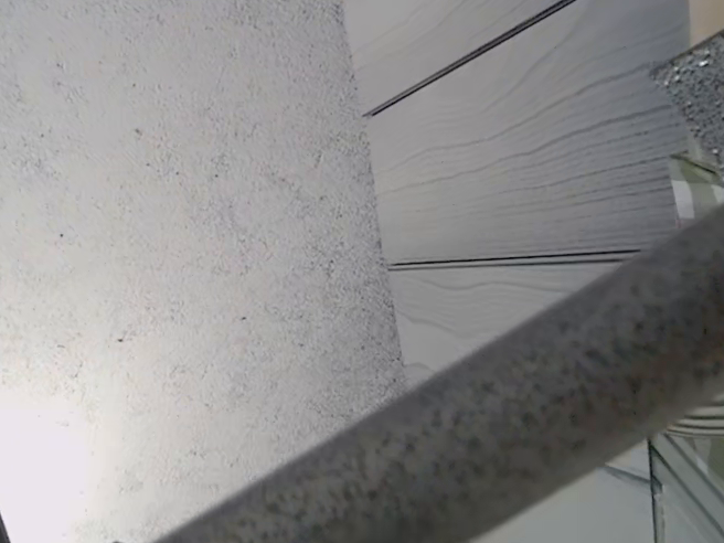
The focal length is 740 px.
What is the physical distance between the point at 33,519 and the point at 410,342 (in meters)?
0.410

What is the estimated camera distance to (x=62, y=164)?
0.624 metres

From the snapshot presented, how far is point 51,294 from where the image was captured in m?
0.652

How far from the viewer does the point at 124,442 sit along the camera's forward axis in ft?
2.299

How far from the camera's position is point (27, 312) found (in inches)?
25.73

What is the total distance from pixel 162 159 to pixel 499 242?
0.298 meters

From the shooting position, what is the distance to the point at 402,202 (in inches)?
26.59

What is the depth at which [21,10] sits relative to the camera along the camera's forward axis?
0.585m

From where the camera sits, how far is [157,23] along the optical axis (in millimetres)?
608

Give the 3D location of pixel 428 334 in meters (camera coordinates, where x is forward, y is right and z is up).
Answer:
(0.711, 0.051, -0.053)

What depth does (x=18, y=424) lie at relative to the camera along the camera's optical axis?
2.239 ft

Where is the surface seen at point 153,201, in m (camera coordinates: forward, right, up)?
(0.645, -0.189, 0.057)

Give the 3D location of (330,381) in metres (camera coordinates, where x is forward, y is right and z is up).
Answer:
(0.714, -0.036, -0.096)

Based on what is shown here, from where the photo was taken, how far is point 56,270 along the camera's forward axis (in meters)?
0.648
